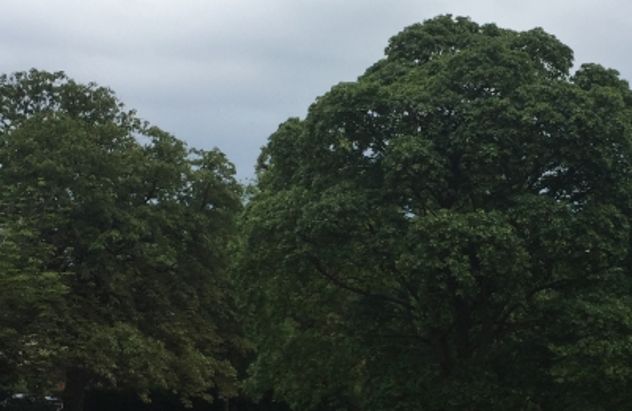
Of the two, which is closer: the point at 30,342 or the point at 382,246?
the point at 382,246

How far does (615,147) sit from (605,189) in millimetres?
1141

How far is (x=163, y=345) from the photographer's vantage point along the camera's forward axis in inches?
1907

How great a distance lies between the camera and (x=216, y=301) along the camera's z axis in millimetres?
53804

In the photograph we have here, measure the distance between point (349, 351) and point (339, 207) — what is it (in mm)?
5900

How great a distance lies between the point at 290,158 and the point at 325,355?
19.8 feet

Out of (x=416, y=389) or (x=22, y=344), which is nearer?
(x=416, y=389)

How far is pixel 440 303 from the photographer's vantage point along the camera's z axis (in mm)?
27174

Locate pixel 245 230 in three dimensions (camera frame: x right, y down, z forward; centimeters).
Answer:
(-204, 75, 2921)

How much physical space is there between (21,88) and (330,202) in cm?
3146

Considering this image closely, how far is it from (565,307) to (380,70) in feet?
29.5

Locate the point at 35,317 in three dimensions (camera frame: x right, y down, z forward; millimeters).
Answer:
(-12613, 5115, 46076)

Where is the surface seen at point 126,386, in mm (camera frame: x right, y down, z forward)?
(-9705, 9371, 51722)

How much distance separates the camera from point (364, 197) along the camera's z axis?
25988 millimetres

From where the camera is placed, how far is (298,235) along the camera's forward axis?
2678cm

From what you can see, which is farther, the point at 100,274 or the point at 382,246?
the point at 100,274

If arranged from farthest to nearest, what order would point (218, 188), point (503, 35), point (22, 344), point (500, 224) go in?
point (218, 188)
point (22, 344)
point (503, 35)
point (500, 224)

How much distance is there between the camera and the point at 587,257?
25628 millimetres

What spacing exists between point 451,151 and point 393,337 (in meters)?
6.10

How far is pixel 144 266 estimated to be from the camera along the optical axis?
50.8 m

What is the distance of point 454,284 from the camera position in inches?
1026

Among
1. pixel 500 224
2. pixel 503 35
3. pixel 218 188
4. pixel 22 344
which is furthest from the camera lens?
pixel 218 188

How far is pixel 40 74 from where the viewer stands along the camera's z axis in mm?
52786
